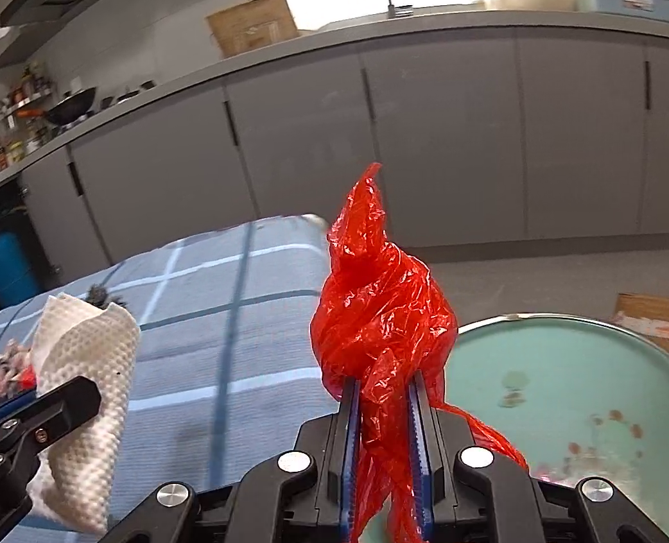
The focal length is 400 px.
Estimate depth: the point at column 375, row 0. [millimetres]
It's about 1313 mm away.

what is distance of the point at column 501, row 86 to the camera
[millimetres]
922 mm from the camera.

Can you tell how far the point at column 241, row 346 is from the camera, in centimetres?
The point at column 241, row 346 sits about 29.2 cm away.

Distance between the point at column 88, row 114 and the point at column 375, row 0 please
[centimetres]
Looks like 137.9 cm.

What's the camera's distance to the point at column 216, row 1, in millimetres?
That's 1428 mm.

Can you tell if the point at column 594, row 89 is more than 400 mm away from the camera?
Yes.

